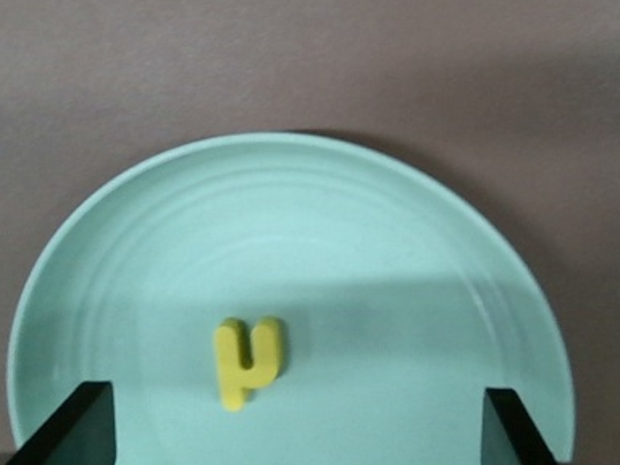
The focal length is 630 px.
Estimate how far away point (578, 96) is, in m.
0.215
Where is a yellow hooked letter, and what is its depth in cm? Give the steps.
Location: (247, 362)
Opposite edges: (216, 365), (282, 362)
Size in pixels = √((282 - 216)² + (365 - 362)²) = 66 px
Physical size ≈ 2.4 cm
Distance from the camera = focal length · physical size / size in pixels = 630 · 2.4 / 66 = 22.9 cm
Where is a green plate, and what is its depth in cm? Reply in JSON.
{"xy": [462, 257], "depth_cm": 21.6}
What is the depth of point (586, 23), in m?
0.211
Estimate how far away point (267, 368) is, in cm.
22.8
